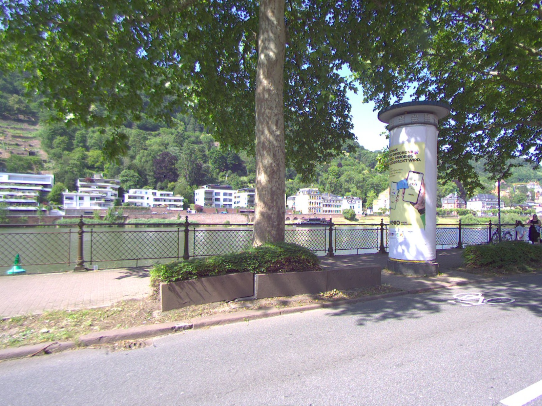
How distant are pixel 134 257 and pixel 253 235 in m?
3.79

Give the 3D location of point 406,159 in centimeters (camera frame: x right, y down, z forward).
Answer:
(353, -109, 850)

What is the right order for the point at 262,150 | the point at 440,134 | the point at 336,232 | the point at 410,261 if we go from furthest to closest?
1. the point at 440,134
2. the point at 336,232
3. the point at 410,261
4. the point at 262,150

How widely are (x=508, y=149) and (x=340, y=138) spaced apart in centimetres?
1223

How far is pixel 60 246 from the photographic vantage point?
813cm

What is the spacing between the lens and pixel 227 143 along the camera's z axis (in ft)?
49.1

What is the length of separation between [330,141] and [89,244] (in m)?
9.26

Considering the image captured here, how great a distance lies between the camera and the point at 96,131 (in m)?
8.00

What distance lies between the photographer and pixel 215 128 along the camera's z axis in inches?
475

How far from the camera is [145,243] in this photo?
8943 millimetres

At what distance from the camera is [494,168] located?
1796cm

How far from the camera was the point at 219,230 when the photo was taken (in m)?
9.78

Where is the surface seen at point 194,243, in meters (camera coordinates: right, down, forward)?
(-2.12, 1.09, 9.47)

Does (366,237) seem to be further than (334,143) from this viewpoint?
No

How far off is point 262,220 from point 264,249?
35.8 inches

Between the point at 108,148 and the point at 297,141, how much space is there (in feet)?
24.3

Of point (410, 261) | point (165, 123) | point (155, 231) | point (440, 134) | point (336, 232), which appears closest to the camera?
point (410, 261)

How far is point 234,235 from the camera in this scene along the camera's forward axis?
10.1 metres

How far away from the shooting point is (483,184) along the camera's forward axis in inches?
715

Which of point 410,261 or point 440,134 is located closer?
point 410,261

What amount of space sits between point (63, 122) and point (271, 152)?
4.27m

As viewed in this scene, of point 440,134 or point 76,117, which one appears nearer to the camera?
point 76,117

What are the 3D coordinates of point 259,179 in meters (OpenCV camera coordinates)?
(-0.23, -0.45, 6.82)
